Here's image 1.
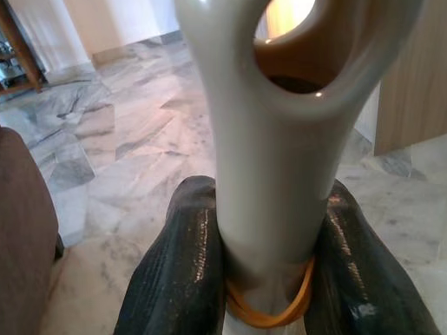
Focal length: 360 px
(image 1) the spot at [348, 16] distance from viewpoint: 0.067m.
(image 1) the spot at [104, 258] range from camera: 1.149m.
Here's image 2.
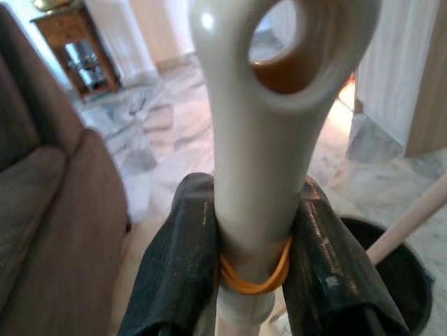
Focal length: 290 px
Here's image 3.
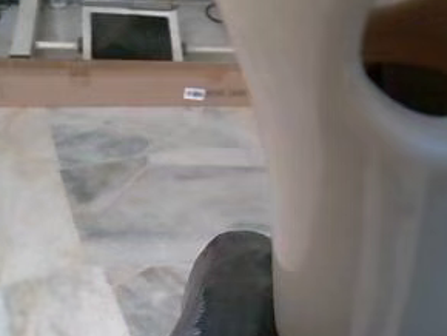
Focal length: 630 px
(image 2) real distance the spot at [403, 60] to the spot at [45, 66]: 1.188m.
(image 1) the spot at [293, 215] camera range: 0.062m.
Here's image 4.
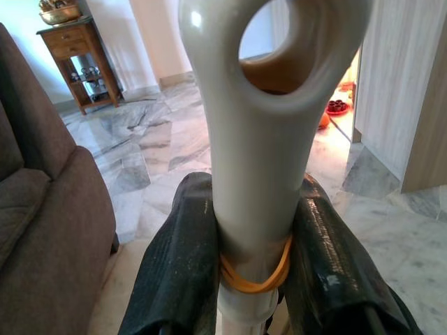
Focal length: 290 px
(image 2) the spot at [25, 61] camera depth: 0.820m.
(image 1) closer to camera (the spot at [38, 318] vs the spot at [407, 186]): The spot at [38, 318].
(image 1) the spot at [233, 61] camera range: 0.065m.
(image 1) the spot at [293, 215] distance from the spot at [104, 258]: 1.191m.
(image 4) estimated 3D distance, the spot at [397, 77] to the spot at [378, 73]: 0.116m.
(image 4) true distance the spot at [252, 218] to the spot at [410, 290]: 0.982m.
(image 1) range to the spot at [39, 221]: 0.977m.
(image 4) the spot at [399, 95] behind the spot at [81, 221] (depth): 0.158m.
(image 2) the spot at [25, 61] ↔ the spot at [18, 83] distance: 0.069m.
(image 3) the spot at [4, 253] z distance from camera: 1.149m.
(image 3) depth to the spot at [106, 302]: 1.075m.
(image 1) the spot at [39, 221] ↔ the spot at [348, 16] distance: 1.065m.
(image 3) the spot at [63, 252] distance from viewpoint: 1.161m.
